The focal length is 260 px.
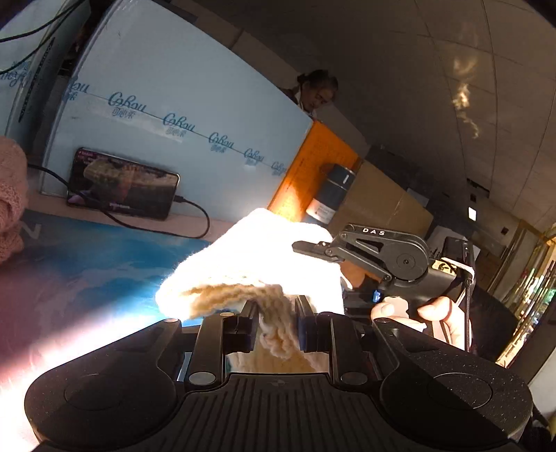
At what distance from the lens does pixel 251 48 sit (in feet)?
10.505

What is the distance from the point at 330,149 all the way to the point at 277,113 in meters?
0.203

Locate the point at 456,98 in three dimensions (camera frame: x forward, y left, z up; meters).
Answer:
(2.026, -1.937, 1.548)

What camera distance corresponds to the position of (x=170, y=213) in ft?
1.239

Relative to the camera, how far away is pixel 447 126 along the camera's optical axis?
8.927 ft

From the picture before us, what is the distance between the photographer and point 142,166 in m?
0.296

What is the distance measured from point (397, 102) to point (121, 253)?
3894mm

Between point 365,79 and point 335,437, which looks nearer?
point 335,437

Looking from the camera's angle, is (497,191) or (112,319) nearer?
(112,319)

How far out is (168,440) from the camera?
0.038 meters

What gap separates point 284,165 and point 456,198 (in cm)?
612.6

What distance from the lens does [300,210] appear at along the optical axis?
0.634 m

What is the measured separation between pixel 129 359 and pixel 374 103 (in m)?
4.382

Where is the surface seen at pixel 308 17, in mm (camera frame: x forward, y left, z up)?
(2078, -318, 2459)

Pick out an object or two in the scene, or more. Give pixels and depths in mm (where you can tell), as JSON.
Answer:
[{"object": "blue bottle", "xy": [329, 195], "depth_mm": 594}, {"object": "cable", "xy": [128, 225]}, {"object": "seated person", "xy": [318, 90]}, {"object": "orange box", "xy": [323, 166], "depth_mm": 607}, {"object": "cream knitted sweater", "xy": [257, 265]}, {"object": "pale blue box", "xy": [167, 115], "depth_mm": 293}]

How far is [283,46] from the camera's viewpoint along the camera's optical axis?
3048 mm

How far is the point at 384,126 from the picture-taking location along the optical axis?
13.586ft

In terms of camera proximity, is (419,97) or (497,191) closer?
(419,97)
